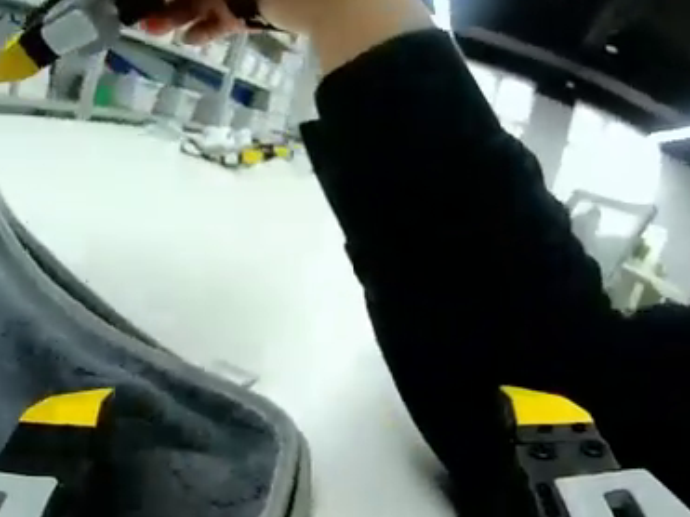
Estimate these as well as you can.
What is the depth value of the spot at pixel (45, 367)? Roughly is fine. Tell me briefly. Measured from the camera, the spot at pixel (45, 367) is 0.13 m away.
Camera distance of the spot at pixel (205, 218)? Roughly is fine. Tell me briefly. Relative to the camera, the spot at pixel (205, 218) sits at a depth of 0.46 m.
What distance is the spot at pixel (140, 90) from the camera at? Roughly is fine. Tell me briefly. The spot at pixel (140, 90) lies at roughly 2.45 m from the camera.
Give the depth of the spot at pixel (172, 69) relative to the camera. Roughly is fine. Tell me briefly. The spot at pixel (172, 69) lies at roughly 3.31 m from the camera.
How far does the spot at pixel (618, 84) lie from the point of view of this shot? Roughly is fine. Tell me briefly. From the viewpoint of this photo, the spot at pixel (618, 84) is 3.85 m away.
Quick one: depth of the spot at pixel (283, 348)? Roughly is fine. Tell me briefly. Relative to the camera, the spot at pixel (283, 348) sits at a depth of 0.26 m.
